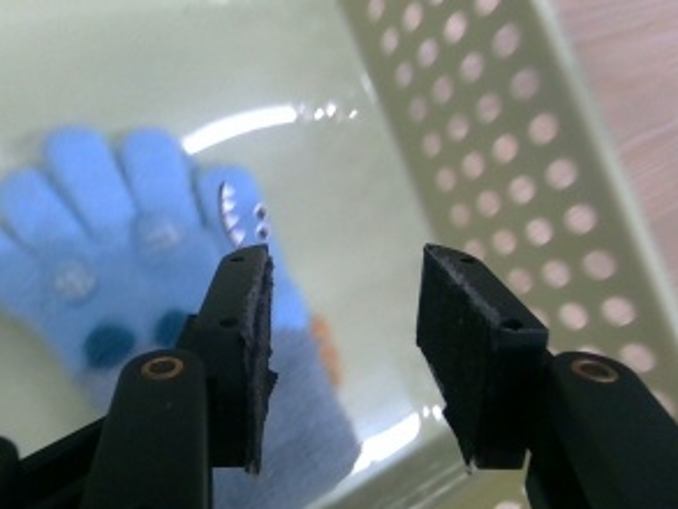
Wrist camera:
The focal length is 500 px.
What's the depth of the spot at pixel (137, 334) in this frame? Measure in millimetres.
144 millimetres
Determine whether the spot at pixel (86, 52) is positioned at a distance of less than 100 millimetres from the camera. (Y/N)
N
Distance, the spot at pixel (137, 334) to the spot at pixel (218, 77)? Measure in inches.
4.2 inches
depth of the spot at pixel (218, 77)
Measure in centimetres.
19.6 centimetres
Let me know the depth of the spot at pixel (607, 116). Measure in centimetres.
28.6 centimetres
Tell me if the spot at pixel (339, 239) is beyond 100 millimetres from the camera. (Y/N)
Y
